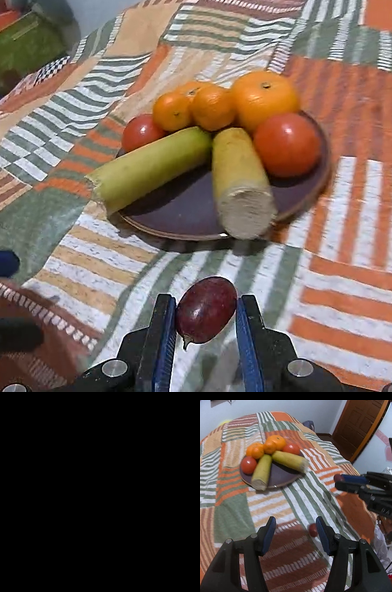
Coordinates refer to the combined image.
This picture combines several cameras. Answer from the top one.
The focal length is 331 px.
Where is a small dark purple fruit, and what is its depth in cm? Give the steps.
Pixel: (205, 303)
Opposite edges: (186, 290), (224, 328)
Span in the image = √((224 - 186)² + (328 - 290)²) = 54 px
Real span ≈ 1.9 cm
Depth = focal length · real span / span in the image = 331 · 1.9 / 54 = 11.6 cm
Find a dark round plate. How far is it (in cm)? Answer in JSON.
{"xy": [298, 193], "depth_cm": 22.7}
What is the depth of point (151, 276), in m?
0.219
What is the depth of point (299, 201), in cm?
21.8
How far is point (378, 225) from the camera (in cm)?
20.9
